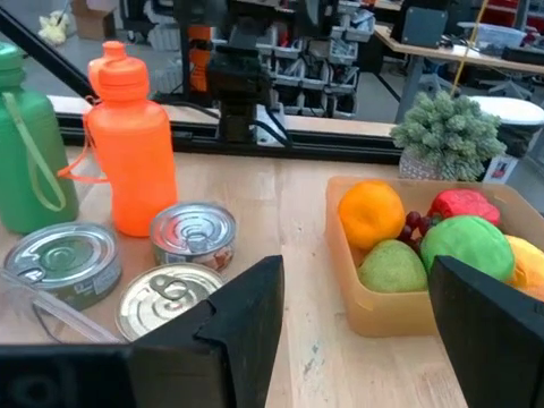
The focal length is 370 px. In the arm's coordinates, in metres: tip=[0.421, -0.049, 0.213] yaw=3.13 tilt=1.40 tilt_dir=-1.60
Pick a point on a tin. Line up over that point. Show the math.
Tin: pixel (62, 258)
Going straight down, the gripper lands: below the picture
Error right in the picture ≈ -0.221 m
Error up in the picture ≈ 0.169 m
Picture right, in the arm's axes = (cos(yaw), sin(yaw)) = (cos(3.13), sin(3.13)) = (-1.000, 0.012)
Picture up, in the arm's axes = (-sin(yaw), cos(yaw)) = (-0.012, -1.000)
Move = error right × picture right + error up × picture up = -0.221 × (-1.000, 0.012) + 0.169 × (-0.012, -1.000) = (0.219, -0.172) m
New position = tip + move = (0.421, -0.049) + (0.219, -0.172) = (0.640, -0.221) m
Distance to move = √(0.219² + (-0.172)²) = 0.278 m
Lined up to begin with (within 0.02 m)? 0.278 ≥ 0.02, so no
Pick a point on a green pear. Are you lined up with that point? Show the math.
Green pear: pixel (392, 273)
Going straight down, the gripper lands: below the picture
Error right in the picture ≈ 0.068 m
Error up in the picture ≈ 0.162 m
Picture right, in the arm's axes = (cos(yaw), sin(yaw)) = (cos(3.13), sin(3.13)) = (-1.000, 0.012)
Picture up, in the arm's axes = (-sin(yaw), cos(yaw)) = (-0.012, -1.000)
Move = error right × picture right + error up × picture up = 0.068 × (-1.000, 0.012) + 0.162 × (-0.012, -1.000) = (-0.070, -0.161) m
New position = tip + move = (0.421, -0.049) + (-0.070, -0.161) = (0.351, -0.210) m
Distance to move = √((-0.070)² + (-0.161)²) = 0.176 m
Lined up (within 0.02 m)? 0.176 ≥ 0.02, so no
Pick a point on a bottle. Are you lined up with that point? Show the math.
Bottle: pixel (7, 125)
Going straight down, the gripper lands: below the picture
Error right in the picture ≈ -0.277 m
Error up in the picture ≈ 0.220 m
Picture right, in the arm's axes = (cos(yaw), sin(yaw)) = (cos(3.13), sin(3.13)) = (-1.000, 0.012)
Picture up, in the arm's axes = (-sin(yaw), cos(yaw)) = (-0.012, -1.000)
Move = error right × picture right + error up × picture up = -0.277 × (-1.000, 0.012) + 0.220 × (-0.012, -1.000) = (0.274, -0.223) m
New position = tip + move = (0.421, -0.049) + (0.274, -0.223) = (0.695, -0.272) m
Distance to move = √(0.274² + (-0.223)²) = 0.353 m
Lined up (within 0.02 m)? 0.353 ≥ 0.02, so no
